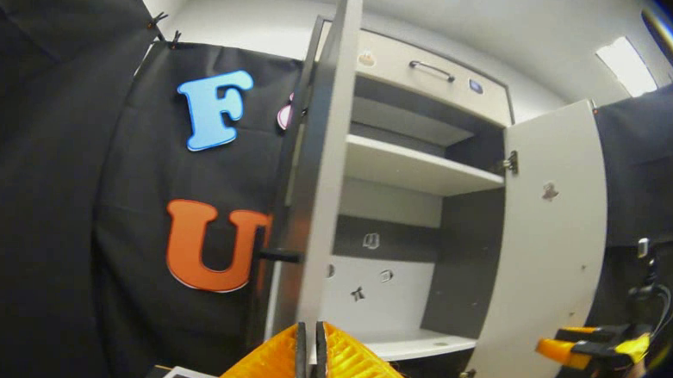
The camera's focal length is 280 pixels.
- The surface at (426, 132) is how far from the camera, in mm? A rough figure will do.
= 651
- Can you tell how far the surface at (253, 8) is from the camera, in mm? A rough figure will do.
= 1007
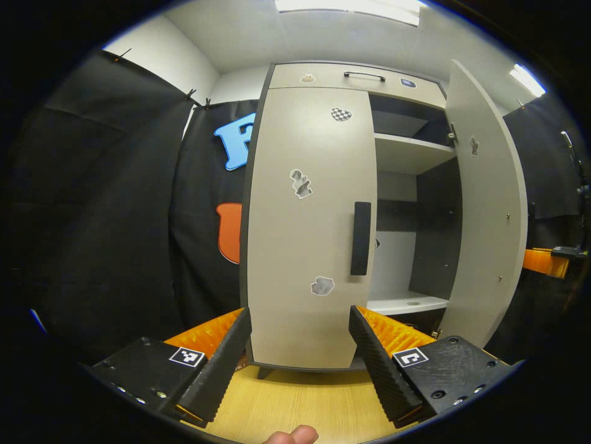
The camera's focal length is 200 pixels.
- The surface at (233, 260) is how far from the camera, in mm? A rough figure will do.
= 767
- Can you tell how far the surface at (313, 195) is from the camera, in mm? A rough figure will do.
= 343
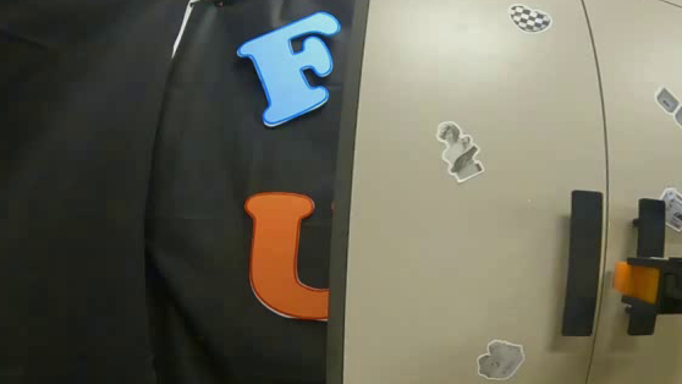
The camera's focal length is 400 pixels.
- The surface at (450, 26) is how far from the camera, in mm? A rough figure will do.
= 354
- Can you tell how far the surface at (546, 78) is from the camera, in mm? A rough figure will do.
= 327
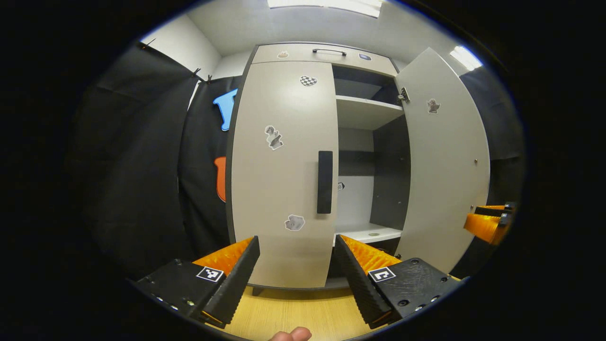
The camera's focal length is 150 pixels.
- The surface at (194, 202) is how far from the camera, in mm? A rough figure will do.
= 663
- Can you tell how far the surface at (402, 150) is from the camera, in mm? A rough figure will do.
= 396
